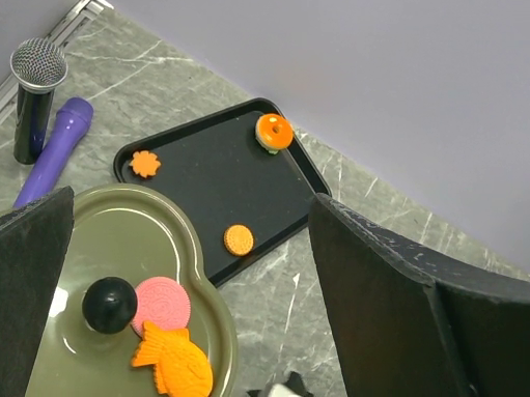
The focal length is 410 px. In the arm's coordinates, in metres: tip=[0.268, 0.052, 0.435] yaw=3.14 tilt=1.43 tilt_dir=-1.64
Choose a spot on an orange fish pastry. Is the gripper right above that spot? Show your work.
Orange fish pastry: pixel (183, 370)
Going straight down, the gripper lands at: (94, 286)
Offset right in the picture ≈ 0.059 m
Offset up in the picture ≈ -0.051 m
Picture right, in the arm's axes = (cos(yaw), sin(yaw)) = (cos(3.14), sin(3.14)) = (-1.000, 0.002)
Picture up, in the arm's axes = (-sin(yaw), cos(yaw)) = (-0.002, -1.000)
Move = offset right × picture right + offset up × picture up = 0.059 × (-1.000, 0.002) + (-0.051) × (-0.002, -1.000) = (-0.059, 0.051) m
Goal = tip + move = (0.268, 0.052) + (-0.059, 0.051) = (0.209, 0.103) m
Distance to move = √((-0.059)² + 0.051²) = 0.078 m
Lined up (within 0.02 m)? 0.078 ≥ 0.02, so no
